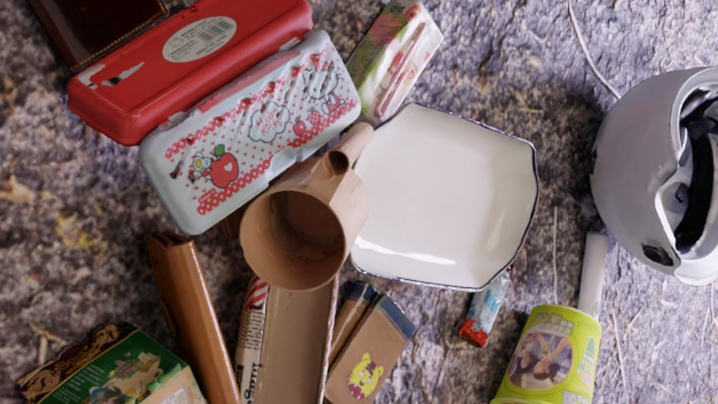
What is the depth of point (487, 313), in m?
1.139
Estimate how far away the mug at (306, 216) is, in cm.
86.4
